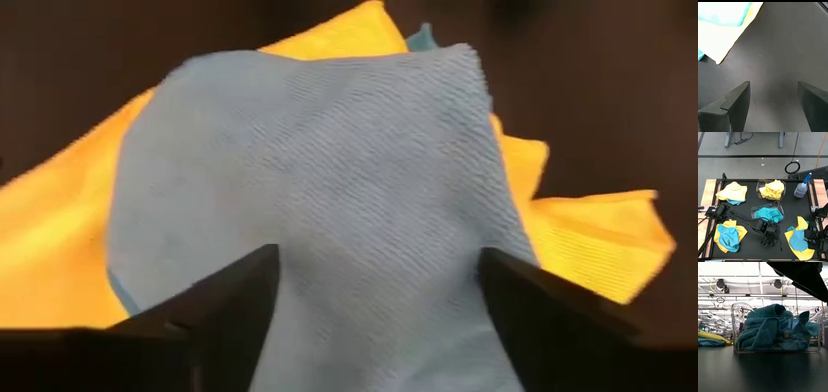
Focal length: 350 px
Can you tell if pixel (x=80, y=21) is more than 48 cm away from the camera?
No
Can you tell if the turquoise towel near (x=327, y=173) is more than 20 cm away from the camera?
No
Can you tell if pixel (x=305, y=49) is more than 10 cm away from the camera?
Yes
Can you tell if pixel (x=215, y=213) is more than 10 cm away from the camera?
Yes
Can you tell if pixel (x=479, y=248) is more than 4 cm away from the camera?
Yes
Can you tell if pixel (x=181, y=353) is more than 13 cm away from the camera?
No
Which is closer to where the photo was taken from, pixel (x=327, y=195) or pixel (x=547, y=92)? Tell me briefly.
Pixel (x=327, y=195), I think.
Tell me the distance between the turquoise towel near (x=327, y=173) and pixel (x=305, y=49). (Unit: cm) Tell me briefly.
Straight line: 11.6 cm.
